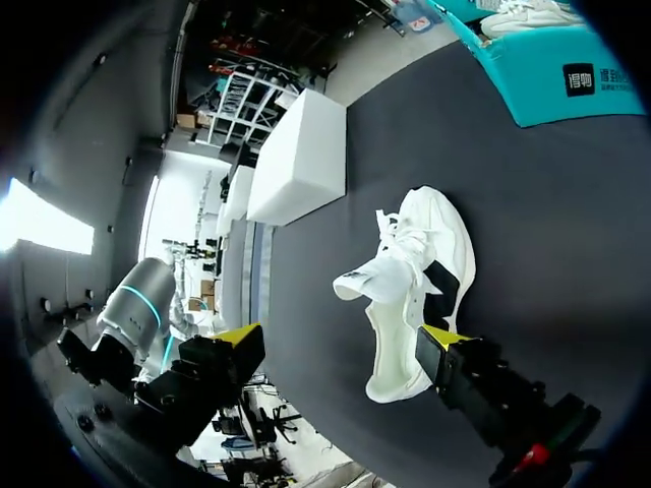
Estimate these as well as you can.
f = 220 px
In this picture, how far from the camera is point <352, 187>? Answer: 0.474 m
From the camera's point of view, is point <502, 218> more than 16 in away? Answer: no
